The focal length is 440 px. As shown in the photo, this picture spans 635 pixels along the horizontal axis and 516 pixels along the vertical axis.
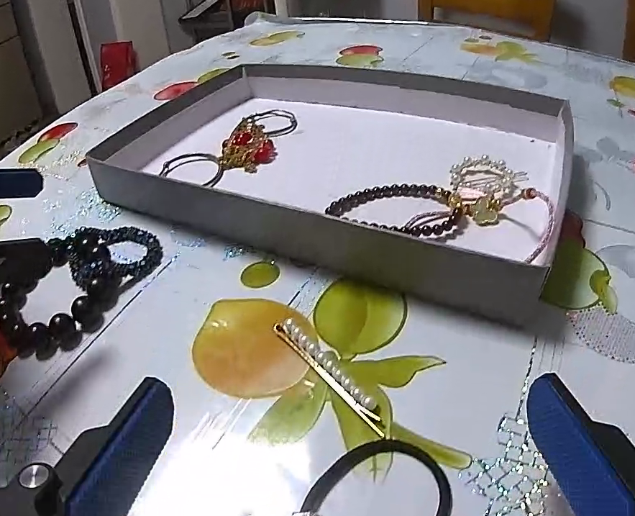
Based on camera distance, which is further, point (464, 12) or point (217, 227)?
point (464, 12)

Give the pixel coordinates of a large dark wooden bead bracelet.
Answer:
[49,325]

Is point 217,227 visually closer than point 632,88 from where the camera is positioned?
Yes

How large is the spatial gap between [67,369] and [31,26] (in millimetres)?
3501

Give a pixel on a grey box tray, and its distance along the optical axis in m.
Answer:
(322, 250), 0.207 m

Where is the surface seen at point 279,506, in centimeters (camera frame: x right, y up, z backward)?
(-1.4, -8.4, -13.3)

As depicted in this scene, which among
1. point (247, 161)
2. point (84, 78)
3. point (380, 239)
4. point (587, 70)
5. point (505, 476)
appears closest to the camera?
point (505, 476)

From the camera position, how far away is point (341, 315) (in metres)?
0.197

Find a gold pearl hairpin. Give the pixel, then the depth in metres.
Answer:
(333, 376), 0.171 metres

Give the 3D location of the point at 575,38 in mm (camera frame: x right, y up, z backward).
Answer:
(753, 656, -1032)

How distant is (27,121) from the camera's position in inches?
113.16

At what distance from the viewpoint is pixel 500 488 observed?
12.7cm

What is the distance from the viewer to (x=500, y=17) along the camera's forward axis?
101.5cm

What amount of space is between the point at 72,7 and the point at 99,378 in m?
3.539

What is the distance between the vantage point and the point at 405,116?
1.115ft

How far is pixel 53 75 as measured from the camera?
9.025 feet

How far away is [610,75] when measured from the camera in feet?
1.397

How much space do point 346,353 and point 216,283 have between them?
0.261 ft

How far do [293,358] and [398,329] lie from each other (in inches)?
1.82

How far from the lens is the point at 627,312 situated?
17.4cm
